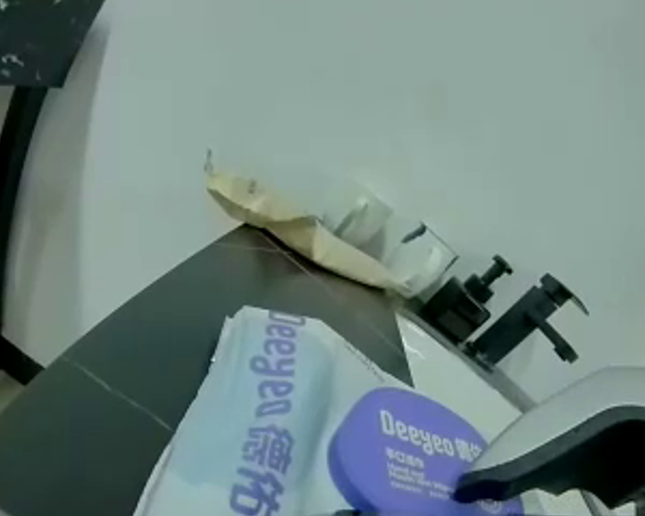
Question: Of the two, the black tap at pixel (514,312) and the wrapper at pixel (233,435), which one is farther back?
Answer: The black tap.

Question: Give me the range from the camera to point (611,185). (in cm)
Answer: 43 centimeters.

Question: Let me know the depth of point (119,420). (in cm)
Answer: 8 centimeters.

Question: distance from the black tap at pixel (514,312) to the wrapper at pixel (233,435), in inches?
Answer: 21 inches.

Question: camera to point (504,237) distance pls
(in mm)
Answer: 480 millimeters.

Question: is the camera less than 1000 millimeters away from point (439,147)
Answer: Yep.

